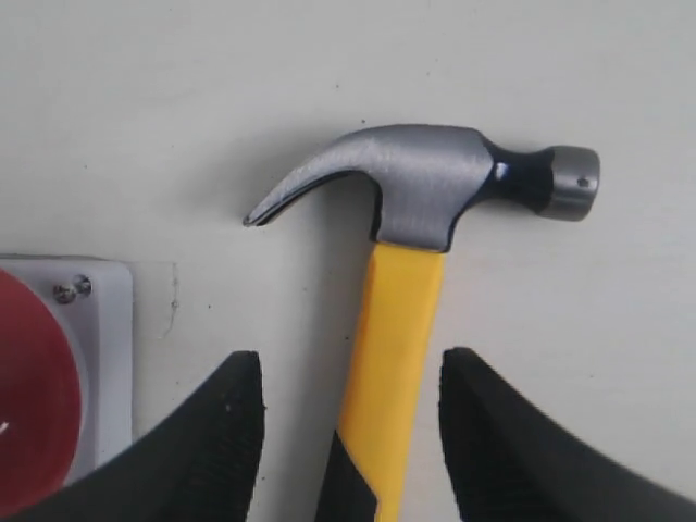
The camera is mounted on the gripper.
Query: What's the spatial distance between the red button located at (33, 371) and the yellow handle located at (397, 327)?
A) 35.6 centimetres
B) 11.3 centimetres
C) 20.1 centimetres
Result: B
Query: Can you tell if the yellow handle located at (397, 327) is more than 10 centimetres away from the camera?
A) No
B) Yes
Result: B
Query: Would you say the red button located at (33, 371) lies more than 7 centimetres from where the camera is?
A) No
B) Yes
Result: B
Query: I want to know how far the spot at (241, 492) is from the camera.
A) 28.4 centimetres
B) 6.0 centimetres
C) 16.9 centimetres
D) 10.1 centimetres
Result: D
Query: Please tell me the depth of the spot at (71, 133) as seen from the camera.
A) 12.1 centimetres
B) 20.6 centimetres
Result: B
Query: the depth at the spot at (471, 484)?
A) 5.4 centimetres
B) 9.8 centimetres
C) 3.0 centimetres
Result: B
